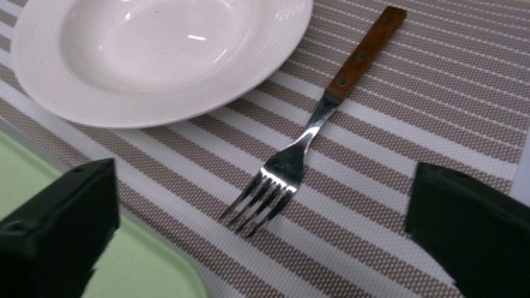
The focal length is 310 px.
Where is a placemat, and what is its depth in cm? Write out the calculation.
Position in the image: (436, 109)
Endpoints: (40, 146), (522, 146)
Apparent size = 522 - 40 = 482 px
Physical size ≈ 29.8 cm
Distance from the camera = focal length · physical size / apparent size = 310 · 29.8 / 482 = 19.2 cm
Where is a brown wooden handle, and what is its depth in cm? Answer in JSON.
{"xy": [358, 62], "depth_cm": 20.0}
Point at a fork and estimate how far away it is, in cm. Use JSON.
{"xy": [271, 188], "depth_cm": 17.6}
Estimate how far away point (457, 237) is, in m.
0.073
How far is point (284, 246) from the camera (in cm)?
16.0
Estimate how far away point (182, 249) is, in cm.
16.5
